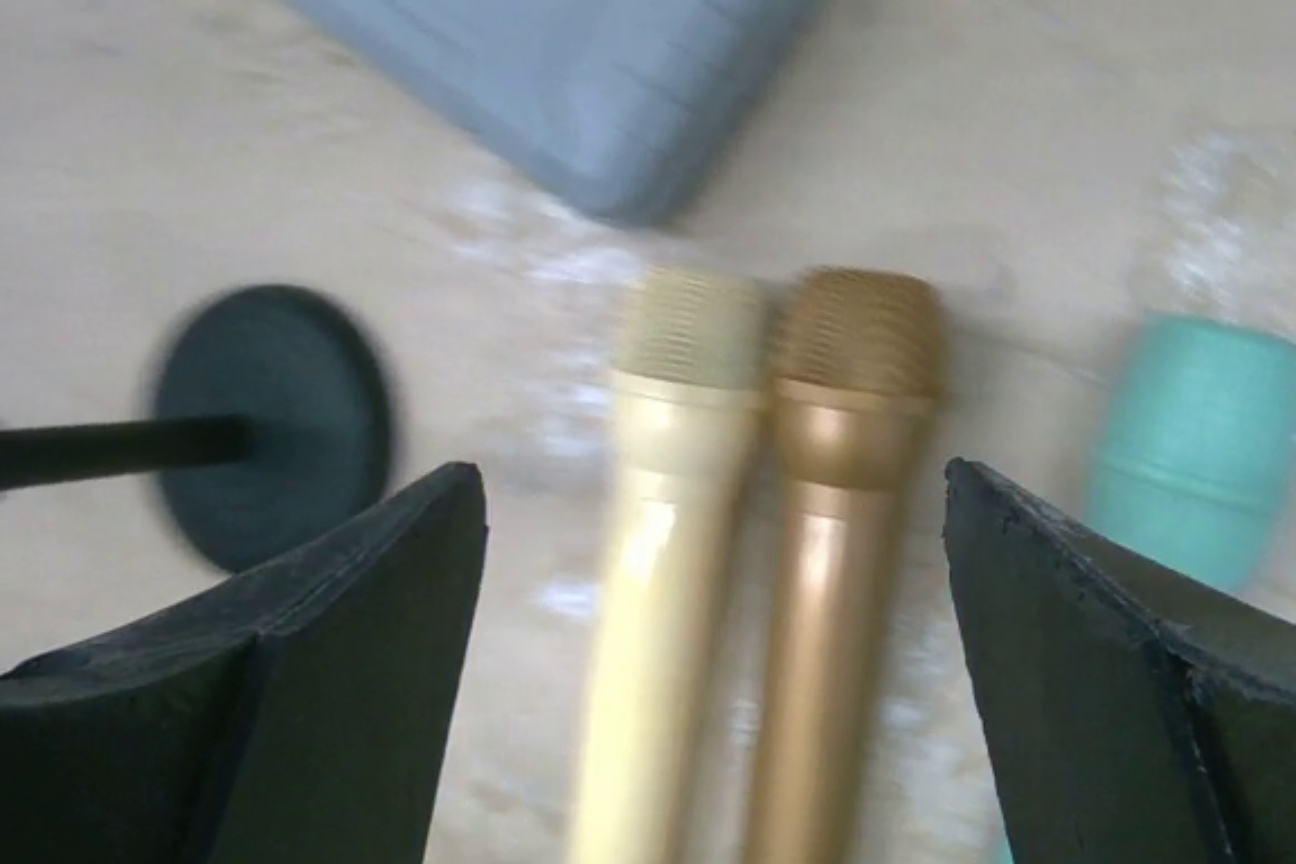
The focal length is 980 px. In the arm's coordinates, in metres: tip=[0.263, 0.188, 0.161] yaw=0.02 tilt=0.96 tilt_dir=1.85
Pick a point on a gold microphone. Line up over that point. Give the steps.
Gold microphone: pixel (842, 489)
Where the gripper would land: (858, 510)
Offset right in the image ≈ -0.004 m
Offset up in the image ≈ 0.005 m
Image right, in the arm's axes = (cos(yaw), sin(yaw)) = (cos(0.02), sin(0.02)) = (1.000, 0.020)
Image up, in the arm's axes = (-sin(yaw), cos(yaw)) = (-0.020, 1.000)
Move = offset right · image right + offset up · image up = -0.004 · (1.000, 0.020) + 0.005 · (-0.020, 1.000) = (-0.004, 0.005) m
Target = tip + move = (0.263, 0.188) + (-0.004, 0.005) = (0.259, 0.193) m
Length of the move = √((-0.004)² + 0.005²) = 0.006 m
Lined up already (within 0.02 m)? 0.006 < 0.02, so yes
